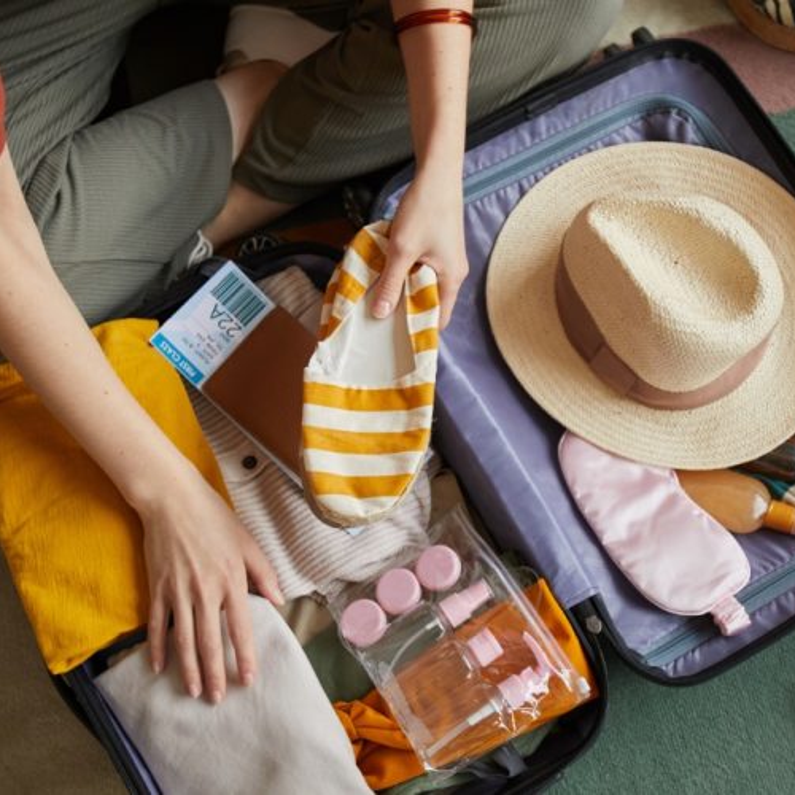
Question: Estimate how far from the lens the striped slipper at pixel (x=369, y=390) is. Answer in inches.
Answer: That's 41.3 in.

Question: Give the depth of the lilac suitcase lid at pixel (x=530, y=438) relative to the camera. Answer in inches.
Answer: I'd estimate 48.1 in.

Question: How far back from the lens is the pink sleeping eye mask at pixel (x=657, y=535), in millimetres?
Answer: The pink sleeping eye mask at pixel (x=657, y=535) sits about 1195 mm away.

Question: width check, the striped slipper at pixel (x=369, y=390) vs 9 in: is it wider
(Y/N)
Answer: N

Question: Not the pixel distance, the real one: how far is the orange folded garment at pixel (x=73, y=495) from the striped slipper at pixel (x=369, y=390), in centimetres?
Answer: It's about 26.5 cm.

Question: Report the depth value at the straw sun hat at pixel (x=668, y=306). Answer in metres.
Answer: It's roughly 1.126 m from the lens.

